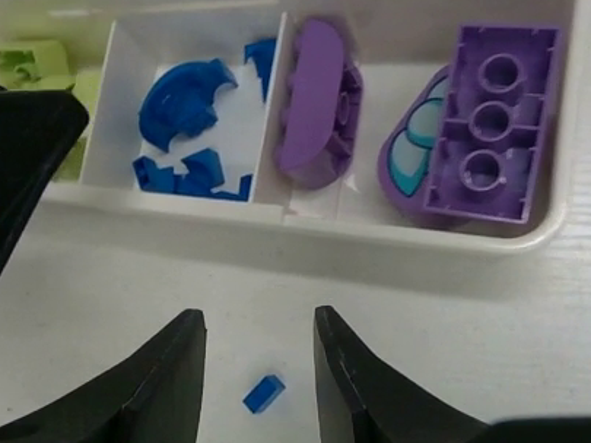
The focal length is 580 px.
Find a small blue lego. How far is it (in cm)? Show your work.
Position in the image: (270, 386)
Opposite edges: (249, 409), (279, 379)
Apparent span = √((279 - 249)² + (409 - 379)²) = 42 px
Physical span ≈ 1.8 cm
Distance = focal length · physical span / apparent span = 580 · 1.8 / 42 = 24.9 cm
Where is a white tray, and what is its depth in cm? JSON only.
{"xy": [134, 25], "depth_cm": 26.5}
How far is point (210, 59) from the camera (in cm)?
28.4
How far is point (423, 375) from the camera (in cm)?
23.0
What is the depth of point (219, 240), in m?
0.27
